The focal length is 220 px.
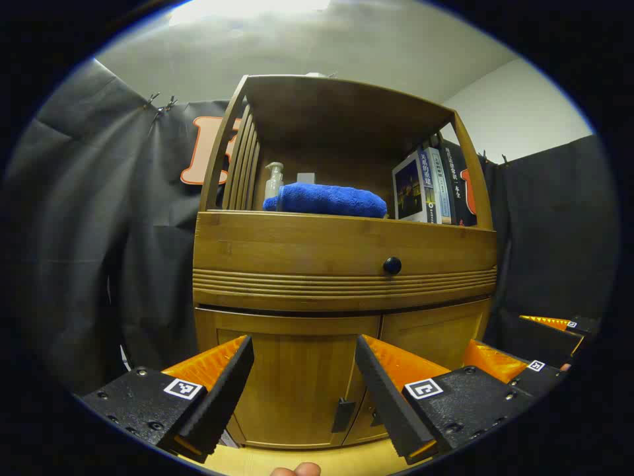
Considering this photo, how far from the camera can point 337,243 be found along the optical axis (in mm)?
278

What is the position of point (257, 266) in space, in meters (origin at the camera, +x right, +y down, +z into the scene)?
(-0.077, 0.042, 0.261)

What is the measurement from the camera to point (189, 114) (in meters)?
0.61

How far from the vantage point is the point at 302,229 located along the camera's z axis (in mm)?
274

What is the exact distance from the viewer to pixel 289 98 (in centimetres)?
44.1

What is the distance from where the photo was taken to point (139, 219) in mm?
485

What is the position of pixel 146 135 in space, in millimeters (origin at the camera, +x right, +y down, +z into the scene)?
(-634, -444, 509)

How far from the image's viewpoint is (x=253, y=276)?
259 millimetres

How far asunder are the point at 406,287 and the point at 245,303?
0.23 meters

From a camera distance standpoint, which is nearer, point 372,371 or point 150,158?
point 372,371

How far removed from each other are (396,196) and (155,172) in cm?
81.5

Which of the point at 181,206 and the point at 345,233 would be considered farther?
the point at 181,206

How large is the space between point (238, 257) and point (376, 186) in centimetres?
56.0

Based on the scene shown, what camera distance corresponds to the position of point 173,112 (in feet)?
1.90

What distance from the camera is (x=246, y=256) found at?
260 mm

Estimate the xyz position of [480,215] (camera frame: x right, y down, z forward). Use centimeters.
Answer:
(34.9, -5.4, 34.9)

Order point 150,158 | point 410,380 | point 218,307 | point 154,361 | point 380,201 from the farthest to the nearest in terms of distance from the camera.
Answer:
point 150,158
point 154,361
point 380,201
point 218,307
point 410,380

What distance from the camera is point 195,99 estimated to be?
0.65 metres

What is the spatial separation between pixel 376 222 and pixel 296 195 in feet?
0.41

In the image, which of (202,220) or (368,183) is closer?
(202,220)

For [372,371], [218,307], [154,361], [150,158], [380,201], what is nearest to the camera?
[372,371]

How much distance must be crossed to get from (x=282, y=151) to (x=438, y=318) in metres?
0.69

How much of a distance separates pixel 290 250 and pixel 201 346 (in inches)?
8.40
